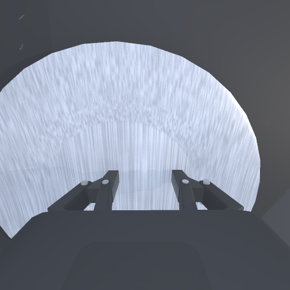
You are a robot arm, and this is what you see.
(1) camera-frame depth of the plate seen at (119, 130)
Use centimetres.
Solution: 10.7 centimetres.
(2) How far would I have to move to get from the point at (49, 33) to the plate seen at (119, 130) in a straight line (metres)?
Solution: 0.079 metres.
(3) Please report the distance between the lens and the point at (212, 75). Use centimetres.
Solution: 9.9 centimetres.
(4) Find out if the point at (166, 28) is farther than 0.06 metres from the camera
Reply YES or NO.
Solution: YES.
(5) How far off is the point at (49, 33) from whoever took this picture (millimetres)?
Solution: 90 millimetres.
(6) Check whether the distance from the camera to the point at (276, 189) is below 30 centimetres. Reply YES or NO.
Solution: YES.
